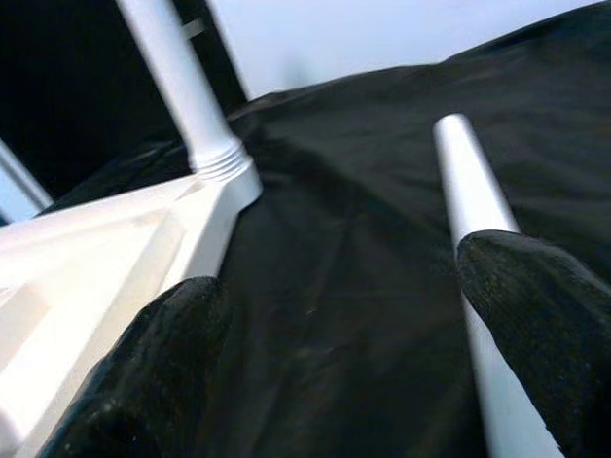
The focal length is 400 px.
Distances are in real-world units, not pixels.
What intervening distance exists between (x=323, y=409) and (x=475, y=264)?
12.6 cm

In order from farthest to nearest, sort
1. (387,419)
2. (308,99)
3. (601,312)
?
(308,99) > (387,419) > (601,312)

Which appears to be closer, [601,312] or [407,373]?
[601,312]

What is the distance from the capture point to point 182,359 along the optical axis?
0.074m

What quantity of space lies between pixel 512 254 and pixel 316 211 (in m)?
0.271

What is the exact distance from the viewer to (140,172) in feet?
1.721

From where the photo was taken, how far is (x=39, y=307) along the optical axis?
0.298 metres

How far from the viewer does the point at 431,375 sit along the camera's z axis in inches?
7.52

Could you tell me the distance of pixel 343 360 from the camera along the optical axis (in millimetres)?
211

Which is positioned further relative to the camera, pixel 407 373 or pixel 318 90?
pixel 318 90

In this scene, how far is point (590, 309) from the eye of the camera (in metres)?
0.062

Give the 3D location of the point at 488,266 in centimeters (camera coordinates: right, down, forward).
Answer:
(4.1, 0.9, 8.8)

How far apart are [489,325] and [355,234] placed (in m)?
0.218

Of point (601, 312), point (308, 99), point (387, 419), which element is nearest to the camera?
point (601, 312)

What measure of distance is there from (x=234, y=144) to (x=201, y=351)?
0.282 metres

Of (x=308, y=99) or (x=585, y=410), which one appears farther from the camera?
(x=308, y=99)

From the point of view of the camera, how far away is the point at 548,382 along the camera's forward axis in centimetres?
7.0

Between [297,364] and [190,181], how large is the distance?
0.203 m

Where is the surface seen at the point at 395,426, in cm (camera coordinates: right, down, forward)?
(4.0, 8.7, 17.4)

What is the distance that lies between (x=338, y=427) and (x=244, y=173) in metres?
0.235

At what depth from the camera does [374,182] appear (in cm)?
37.0

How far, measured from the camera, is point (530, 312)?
0.074 meters

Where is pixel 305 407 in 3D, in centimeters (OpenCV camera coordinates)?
(0.0, 8.7, 19.2)
